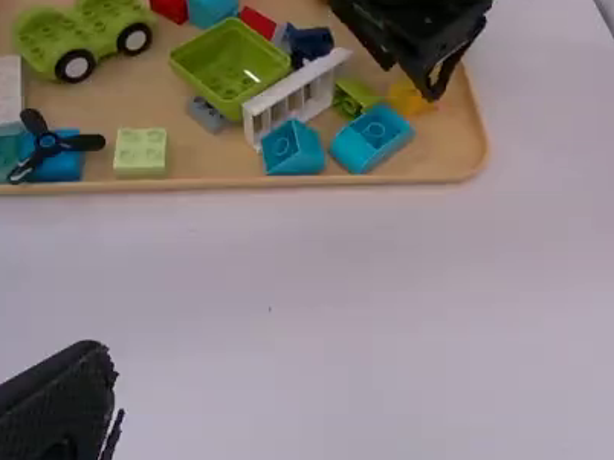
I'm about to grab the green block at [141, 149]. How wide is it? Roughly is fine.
3 cm

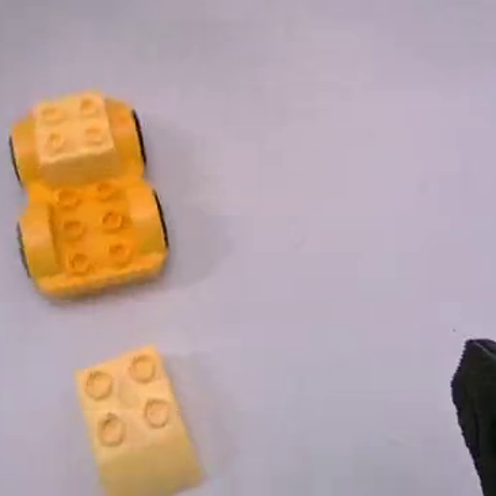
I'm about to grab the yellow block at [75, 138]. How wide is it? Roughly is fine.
4 cm

